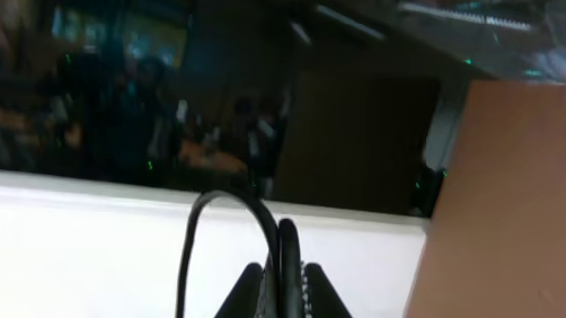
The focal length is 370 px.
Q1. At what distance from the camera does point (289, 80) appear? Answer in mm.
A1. 881

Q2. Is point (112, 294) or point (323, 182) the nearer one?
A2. point (112, 294)

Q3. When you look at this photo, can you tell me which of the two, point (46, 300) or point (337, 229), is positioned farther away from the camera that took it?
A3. point (337, 229)

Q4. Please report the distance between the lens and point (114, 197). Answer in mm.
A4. 577

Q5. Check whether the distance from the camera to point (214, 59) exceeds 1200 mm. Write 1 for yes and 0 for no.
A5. 0

